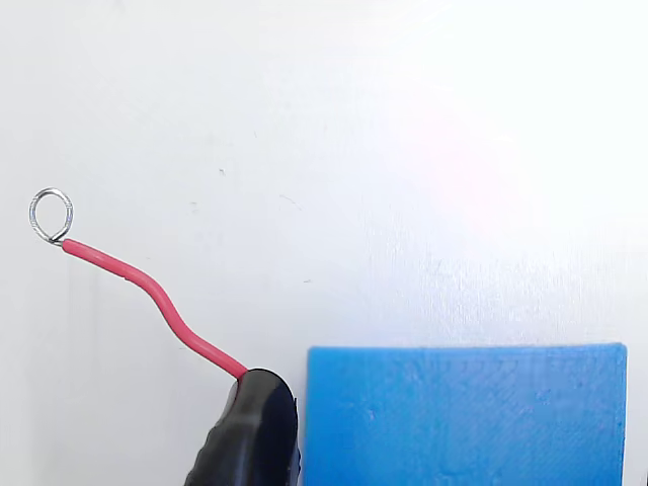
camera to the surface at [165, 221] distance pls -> 15.5 cm.
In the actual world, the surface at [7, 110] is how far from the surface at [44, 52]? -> Somewhere around 1.9 cm.
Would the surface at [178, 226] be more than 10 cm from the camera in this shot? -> yes
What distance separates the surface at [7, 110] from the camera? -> The surface at [7, 110] sits about 16.3 cm away.
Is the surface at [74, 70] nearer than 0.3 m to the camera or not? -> yes
